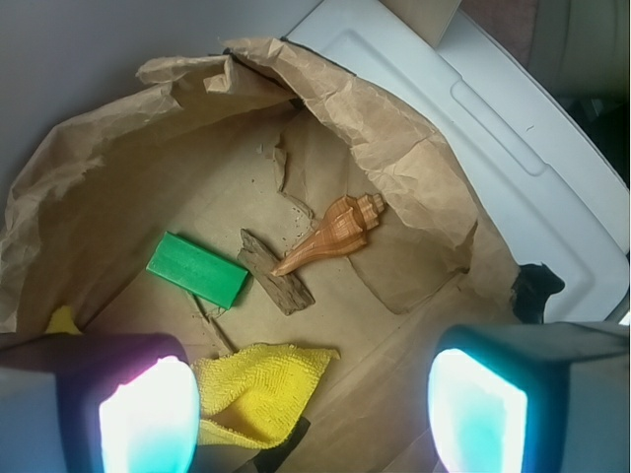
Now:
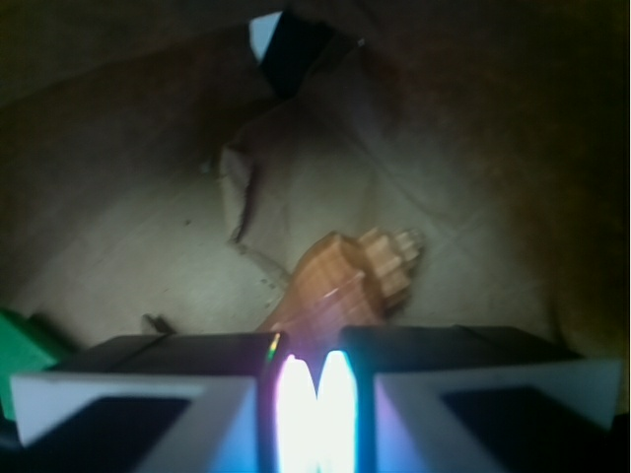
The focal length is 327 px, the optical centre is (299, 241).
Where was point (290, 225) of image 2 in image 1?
[306, 180]
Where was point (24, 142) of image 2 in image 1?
[171, 148]
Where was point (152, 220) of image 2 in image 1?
[234, 180]
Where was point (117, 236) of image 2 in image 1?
[217, 190]
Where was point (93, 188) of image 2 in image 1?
[202, 166]
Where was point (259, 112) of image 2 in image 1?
[286, 119]
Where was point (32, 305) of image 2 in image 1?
[176, 228]
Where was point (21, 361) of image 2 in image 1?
[184, 253]
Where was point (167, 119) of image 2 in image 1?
[237, 126]
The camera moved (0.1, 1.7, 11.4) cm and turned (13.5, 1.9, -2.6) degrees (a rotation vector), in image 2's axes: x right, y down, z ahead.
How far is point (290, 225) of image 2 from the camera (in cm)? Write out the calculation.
Same point in image 1: (306, 180)
Lens distortion: small
Without the rotation = (306, 180) rotated by (-13.5, -1.9, 2.6) degrees = (296, 258)
Parallax in y = 258 − 225 = 33 px
Pixels from centre = 258 − 241 = 17 px
Depth = (focal length × move down − pixels from centre × move ahead) ÷ parallax = (327 × 1.7 − 17 × 11.4) ÷ 33 = (555.9 − 193.8) ÷ 33 = 362.1 ÷ 33 = 11.0 cm
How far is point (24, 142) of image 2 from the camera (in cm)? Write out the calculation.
Same point in image 1: (171, 148)
Lens distortion: too large to triangulate
Depth by eye ≈ 9.4 cm
